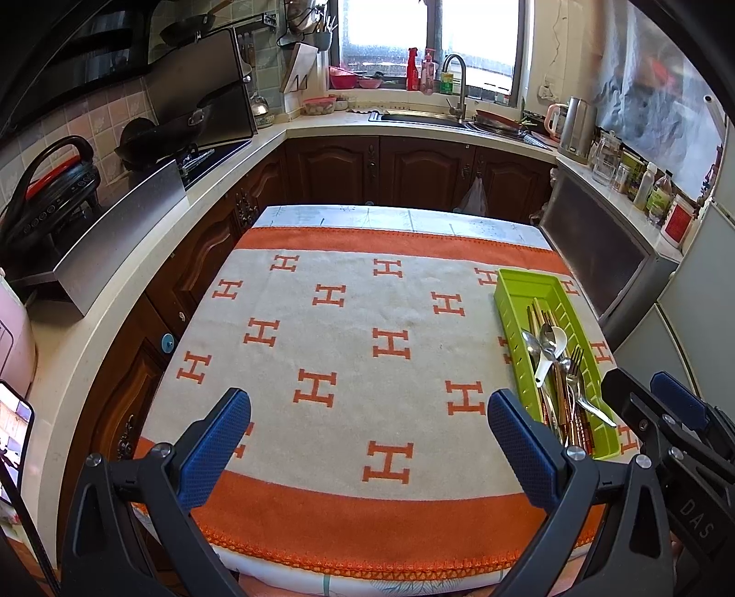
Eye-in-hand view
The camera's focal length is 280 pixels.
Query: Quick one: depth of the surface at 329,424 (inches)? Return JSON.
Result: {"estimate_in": 11}
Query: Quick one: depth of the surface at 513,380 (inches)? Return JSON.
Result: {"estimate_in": 12}
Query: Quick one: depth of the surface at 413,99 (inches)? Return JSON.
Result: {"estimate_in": 45}
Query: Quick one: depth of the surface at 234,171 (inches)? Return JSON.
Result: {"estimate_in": 22}
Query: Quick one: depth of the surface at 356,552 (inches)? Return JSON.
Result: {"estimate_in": 8}
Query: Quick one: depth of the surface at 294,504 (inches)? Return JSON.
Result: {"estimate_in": 9}
